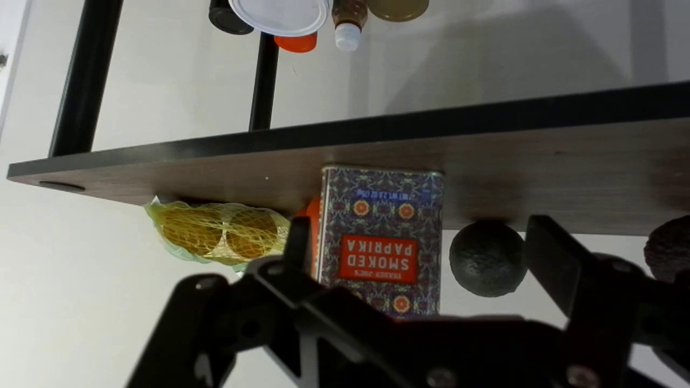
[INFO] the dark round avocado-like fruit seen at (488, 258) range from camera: 32 centimeters
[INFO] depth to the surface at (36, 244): 106 centimeters
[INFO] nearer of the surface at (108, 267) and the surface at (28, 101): The surface at (108, 267)
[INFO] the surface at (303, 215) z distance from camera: 33 centimeters
